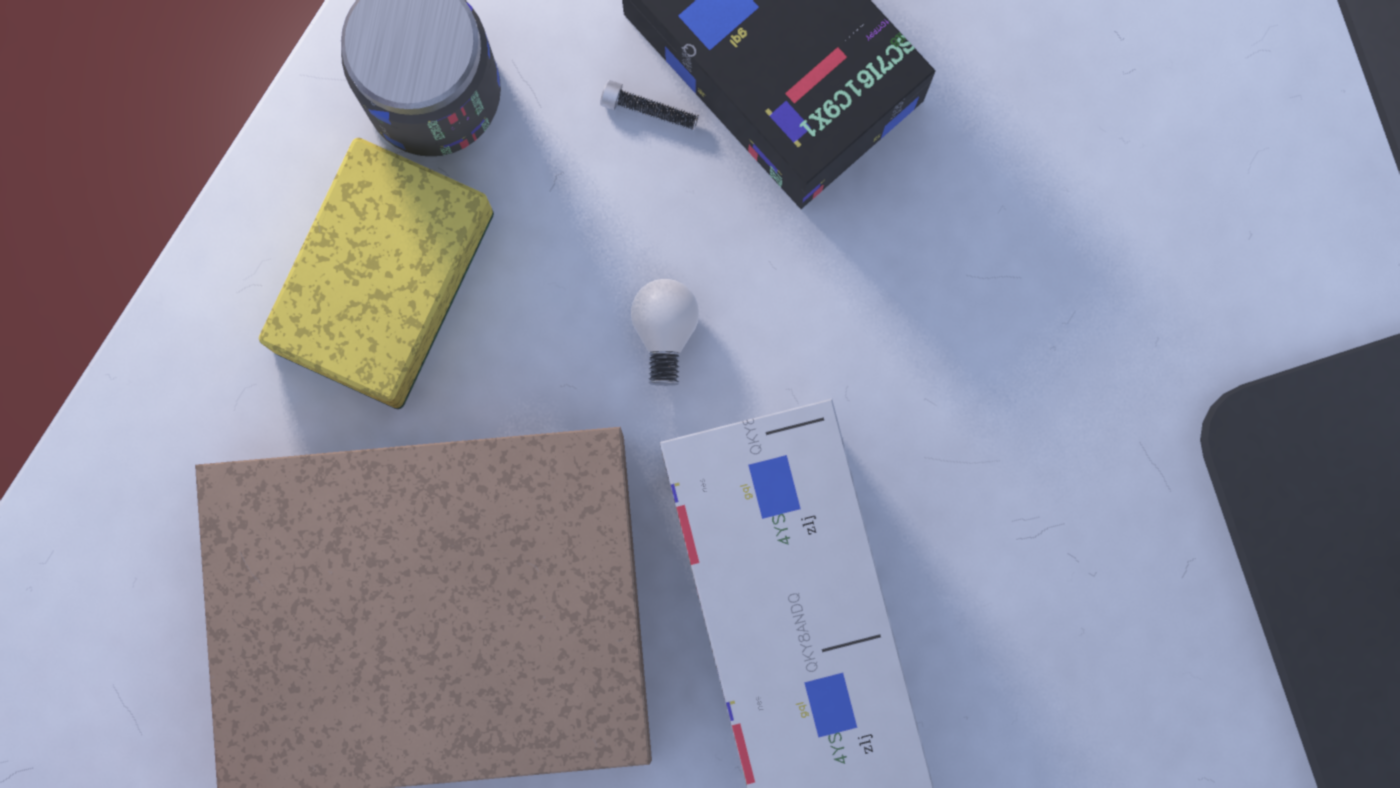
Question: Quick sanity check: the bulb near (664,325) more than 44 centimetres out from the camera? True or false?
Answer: True.

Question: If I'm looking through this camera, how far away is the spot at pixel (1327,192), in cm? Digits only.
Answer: 113.6

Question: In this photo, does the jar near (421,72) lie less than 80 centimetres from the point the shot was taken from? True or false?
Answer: False.

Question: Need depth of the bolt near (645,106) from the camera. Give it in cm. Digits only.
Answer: 113.1

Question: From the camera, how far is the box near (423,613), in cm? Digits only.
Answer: 106.5

